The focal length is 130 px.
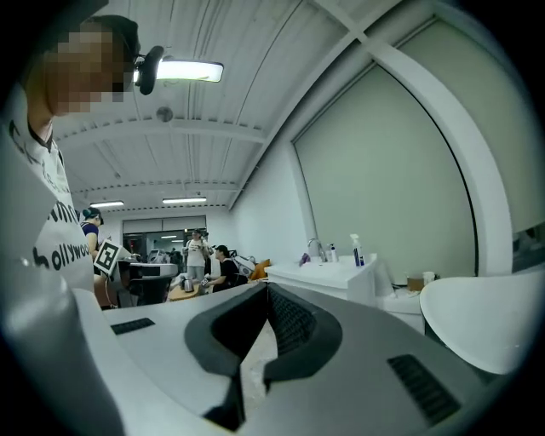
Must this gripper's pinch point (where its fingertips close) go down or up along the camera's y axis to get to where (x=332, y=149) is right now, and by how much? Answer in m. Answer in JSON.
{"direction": "up", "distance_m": 0.865}

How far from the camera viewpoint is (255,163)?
2420mm

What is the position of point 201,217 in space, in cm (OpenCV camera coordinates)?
(-252.6, -13.9, 430.3)

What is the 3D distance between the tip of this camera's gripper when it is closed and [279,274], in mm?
1109

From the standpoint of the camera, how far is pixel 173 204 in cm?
378.8

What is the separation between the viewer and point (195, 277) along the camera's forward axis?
239.7cm

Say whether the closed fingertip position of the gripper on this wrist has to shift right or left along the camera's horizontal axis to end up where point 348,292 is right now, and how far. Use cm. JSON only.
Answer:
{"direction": "right", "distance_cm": 42.0}

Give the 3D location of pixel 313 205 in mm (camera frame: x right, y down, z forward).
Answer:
(544, -202, 1587)

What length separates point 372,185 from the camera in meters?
0.943

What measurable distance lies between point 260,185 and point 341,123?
180.1 centimetres

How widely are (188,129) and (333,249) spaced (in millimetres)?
2244

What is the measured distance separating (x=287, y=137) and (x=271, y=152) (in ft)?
1.495

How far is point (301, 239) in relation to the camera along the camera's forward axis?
62.16 inches

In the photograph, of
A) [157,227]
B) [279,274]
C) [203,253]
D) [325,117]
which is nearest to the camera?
[279,274]

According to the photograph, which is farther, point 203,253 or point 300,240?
point 203,253

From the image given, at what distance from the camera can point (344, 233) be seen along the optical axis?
1231 mm

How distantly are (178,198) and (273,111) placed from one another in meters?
2.914

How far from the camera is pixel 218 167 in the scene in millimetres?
2595

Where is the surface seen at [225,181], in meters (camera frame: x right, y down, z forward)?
(-1.237, -1.065, 3.256)

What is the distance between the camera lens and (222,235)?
4302mm

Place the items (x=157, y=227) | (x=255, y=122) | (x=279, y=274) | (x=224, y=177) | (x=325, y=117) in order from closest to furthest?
(x=279, y=274) < (x=325, y=117) < (x=255, y=122) < (x=224, y=177) < (x=157, y=227)

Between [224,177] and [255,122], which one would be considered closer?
[255,122]

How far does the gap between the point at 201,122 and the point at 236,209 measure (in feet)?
10.261

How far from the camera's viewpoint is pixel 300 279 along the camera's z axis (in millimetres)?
868

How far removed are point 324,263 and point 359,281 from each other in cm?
52.8

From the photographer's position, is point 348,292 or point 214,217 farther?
point 214,217

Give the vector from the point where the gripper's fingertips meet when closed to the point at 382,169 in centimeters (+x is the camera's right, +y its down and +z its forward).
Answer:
(95.4, -49.1, 73.7)
